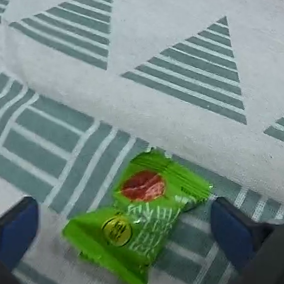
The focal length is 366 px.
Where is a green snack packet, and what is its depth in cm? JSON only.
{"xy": [140, 213], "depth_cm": 14.9}
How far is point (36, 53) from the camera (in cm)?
21.9
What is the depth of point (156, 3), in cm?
22.8
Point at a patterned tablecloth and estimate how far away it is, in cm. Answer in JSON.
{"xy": [80, 25], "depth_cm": 22.6}
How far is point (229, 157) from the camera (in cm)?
17.4
